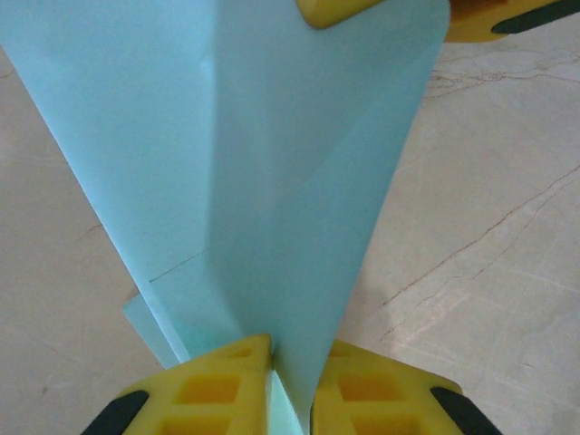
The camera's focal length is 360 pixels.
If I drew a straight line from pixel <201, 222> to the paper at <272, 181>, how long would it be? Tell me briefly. Close to 0.9 inches.
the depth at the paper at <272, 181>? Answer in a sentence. That's 3.9 inches.
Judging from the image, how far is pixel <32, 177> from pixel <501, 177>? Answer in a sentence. They're about 5.5 inches apart.
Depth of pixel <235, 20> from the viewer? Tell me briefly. Looks like 4.0 inches.
